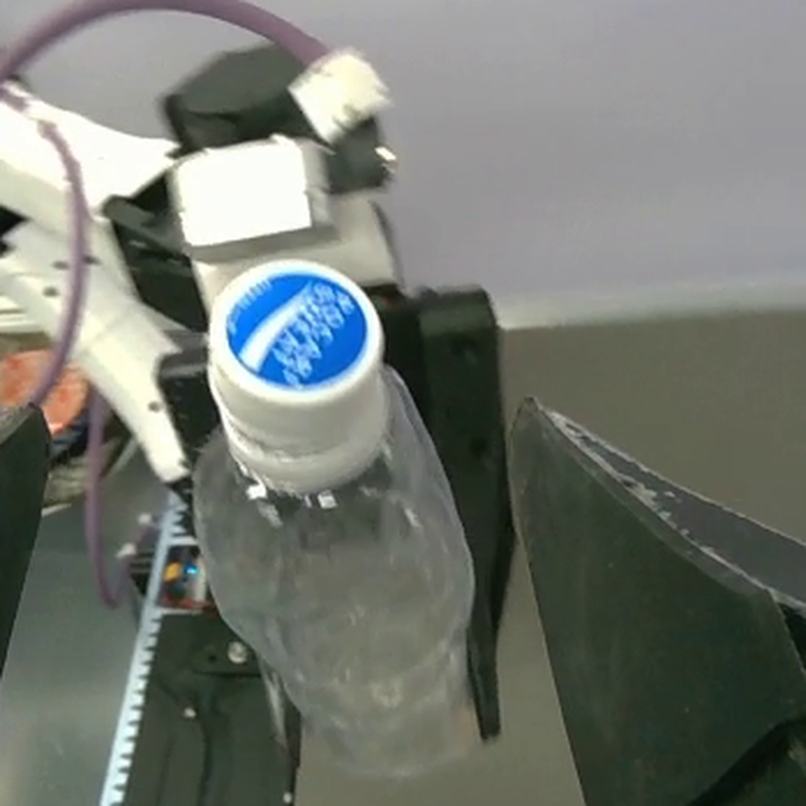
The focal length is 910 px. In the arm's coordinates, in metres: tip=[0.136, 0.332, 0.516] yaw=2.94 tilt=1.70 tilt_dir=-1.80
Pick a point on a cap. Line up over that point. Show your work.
Cap: pixel (294, 329)
Spot straight below the gripper: (285, 447)
Gap right in the image ≈ 0.004 m
Gap up in the image ≈ 0.012 m
Image right, in the arm's axes = (cos(yaw), sin(yaw)) = (cos(2.94), sin(2.94)) = (-0.980, 0.200)
Image up, in the arm's axes = (-sin(yaw), cos(yaw)) = (-0.200, -0.980)
Move = gap right * image right + gap up * image up = 0.004 * (-0.980, 0.200) + 0.012 * (-0.200, -0.980) = (-0.006, -0.011) m
Goal = tip + move = (0.136, 0.332) + (-0.006, -0.011) = (0.130, 0.321) m
Length of the move = sqrt((-0.006)^2 + (-0.011)^2) = 0.013 m
Already lined up (within 0.02 m)? 0.013 < 0.02, so yes
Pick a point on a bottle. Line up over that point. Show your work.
Bottle: pixel (331, 536)
Spot straight below the gripper: (285, 447)
Gap right in the image ≈ 0.003 m
Gap up in the image ≈ 0.006 m (as if seen from straight overhead; perspective puts the point's pixel below the landing spot)
Image right, in the arm's axes = (cos(yaw), sin(yaw)) = (cos(2.94), sin(2.94)) = (-0.980, 0.200)
Image up, in the arm's axes = (-sin(yaw), cos(yaw)) = (-0.200, -0.980)
Move = gap right * image right + gap up * image up = 0.003 * (-0.980, 0.200) + 0.006 * (-0.200, -0.980) = (-0.004, -0.005) m
Goal = tip + move = (0.136, 0.332) + (-0.004, -0.005) = (0.132, 0.327) m
Length of the move = sqrt((-0.004)^2 + (-0.005)^2) = 0.006 m
Already lined up (within 0.02 m)? 0.006 < 0.02, so yes
